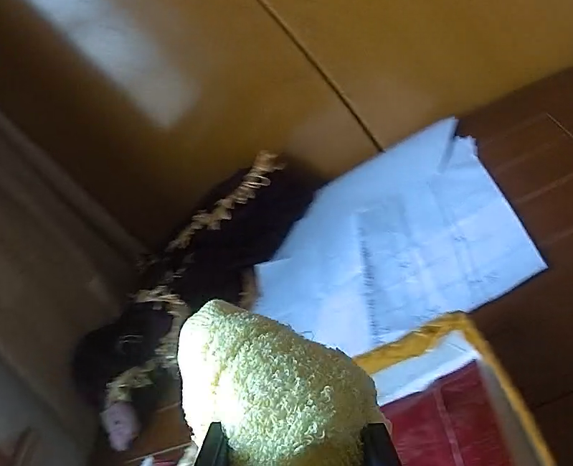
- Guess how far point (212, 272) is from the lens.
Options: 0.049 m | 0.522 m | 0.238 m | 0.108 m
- 0.522 m
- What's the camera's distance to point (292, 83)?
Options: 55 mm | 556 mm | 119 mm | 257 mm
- 556 mm
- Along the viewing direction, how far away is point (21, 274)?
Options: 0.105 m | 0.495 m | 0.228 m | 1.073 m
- 0.495 m
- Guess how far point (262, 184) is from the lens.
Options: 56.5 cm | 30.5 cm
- 56.5 cm
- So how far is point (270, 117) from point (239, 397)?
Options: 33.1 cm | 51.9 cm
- 51.9 cm
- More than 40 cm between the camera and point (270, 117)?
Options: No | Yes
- Yes
